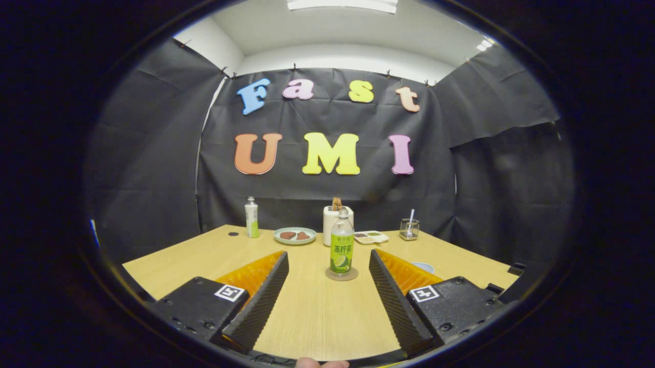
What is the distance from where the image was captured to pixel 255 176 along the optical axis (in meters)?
0.90

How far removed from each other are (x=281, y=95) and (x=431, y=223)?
143.9cm

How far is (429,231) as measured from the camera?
3.161 feet

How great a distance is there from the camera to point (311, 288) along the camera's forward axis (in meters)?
0.31

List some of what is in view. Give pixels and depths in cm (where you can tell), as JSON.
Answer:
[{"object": "white holder", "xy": [332, 221]}, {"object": "round coaster", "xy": [341, 276], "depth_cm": 37.5}, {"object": "wooden table", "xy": [204, 255], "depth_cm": 37.3}, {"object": "wire basket", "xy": [409, 228]}, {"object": "light cup", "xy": [423, 267]}, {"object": "plate", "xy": [295, 235], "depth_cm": 73.6}]

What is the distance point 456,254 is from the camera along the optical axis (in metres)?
0.42

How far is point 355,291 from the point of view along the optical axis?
0.992 ft

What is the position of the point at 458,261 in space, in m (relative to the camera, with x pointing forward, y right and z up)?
(0.365, 0.418, -0.282)

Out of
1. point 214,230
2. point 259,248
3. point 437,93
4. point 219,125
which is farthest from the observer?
point 437,93

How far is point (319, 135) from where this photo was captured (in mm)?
953

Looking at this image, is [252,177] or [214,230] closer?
[214,230]

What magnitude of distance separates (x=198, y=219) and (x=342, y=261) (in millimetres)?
992

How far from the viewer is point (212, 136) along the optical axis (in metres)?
0.83

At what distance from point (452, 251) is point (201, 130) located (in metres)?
1.57

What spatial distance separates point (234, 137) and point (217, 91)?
0.57 meters

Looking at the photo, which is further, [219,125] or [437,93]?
[437,93]

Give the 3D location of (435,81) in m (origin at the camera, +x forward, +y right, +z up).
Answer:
(1.032, 1.029, 1.216)

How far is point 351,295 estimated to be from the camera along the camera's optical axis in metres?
0.28
